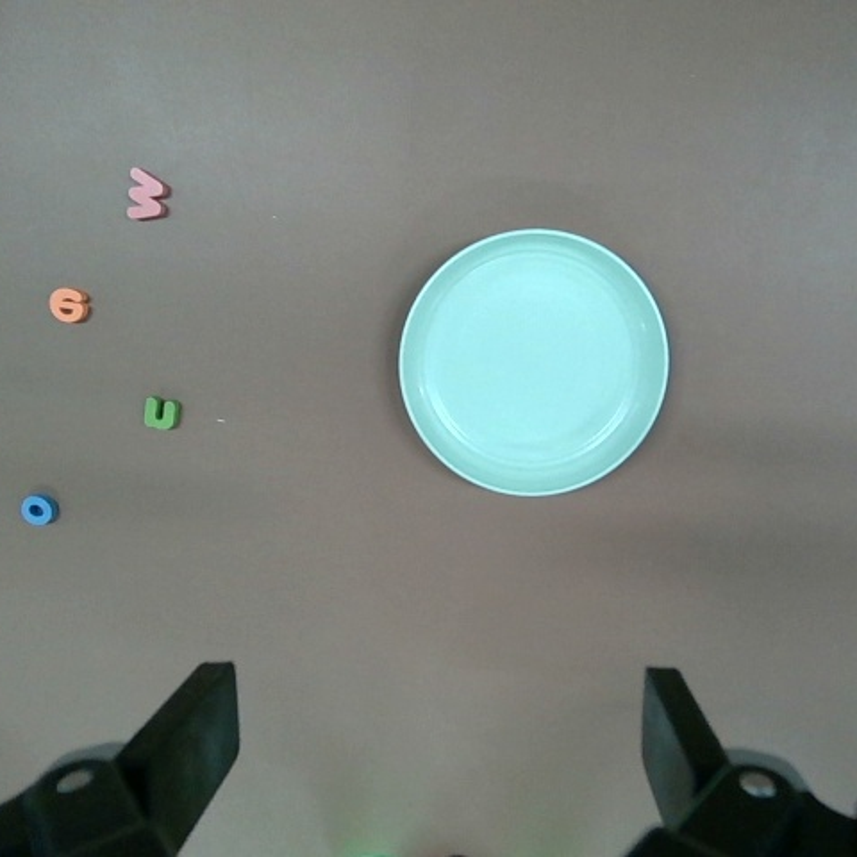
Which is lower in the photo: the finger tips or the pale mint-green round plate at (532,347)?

The finger tips are lower in the photo.

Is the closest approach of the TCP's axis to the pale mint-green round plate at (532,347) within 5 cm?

no

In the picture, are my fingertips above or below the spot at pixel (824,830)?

The fingertips appear above the spot at pixel (824,830) in the picture.

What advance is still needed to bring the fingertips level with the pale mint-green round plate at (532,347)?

37.4 cm more.

